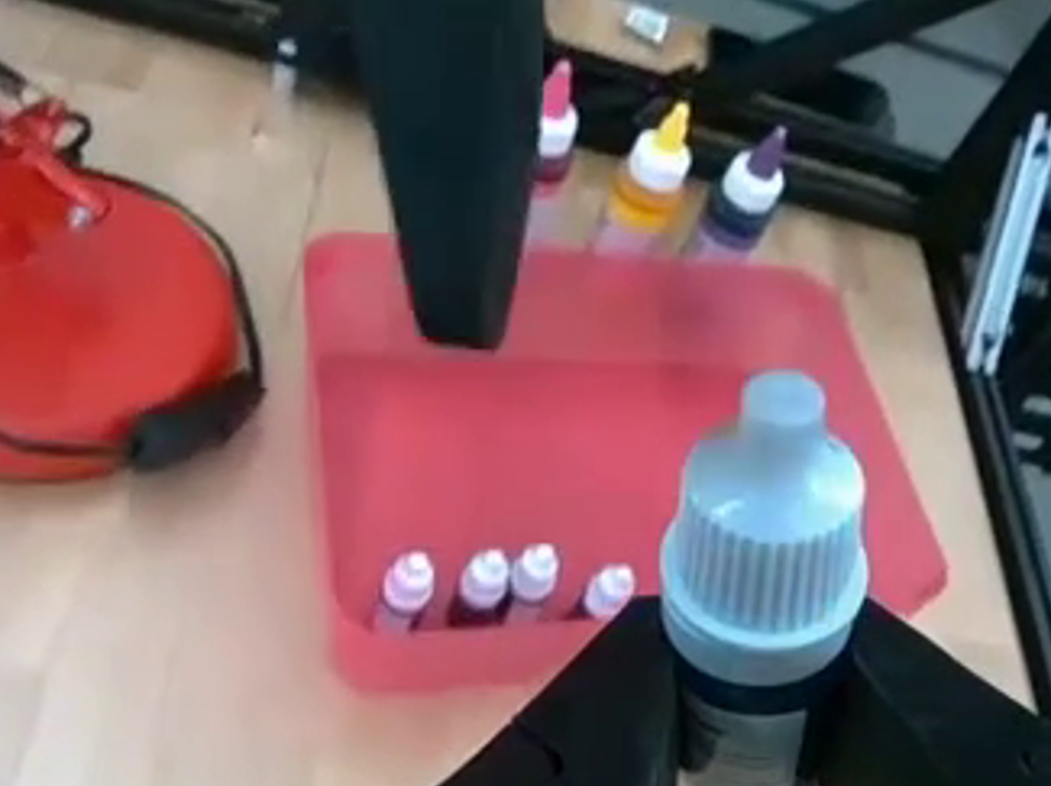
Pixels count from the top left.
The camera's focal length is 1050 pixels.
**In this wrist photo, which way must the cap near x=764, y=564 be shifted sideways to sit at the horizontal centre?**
left

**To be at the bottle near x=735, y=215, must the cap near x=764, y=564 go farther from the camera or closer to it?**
farther

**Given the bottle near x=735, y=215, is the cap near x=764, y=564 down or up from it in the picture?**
down

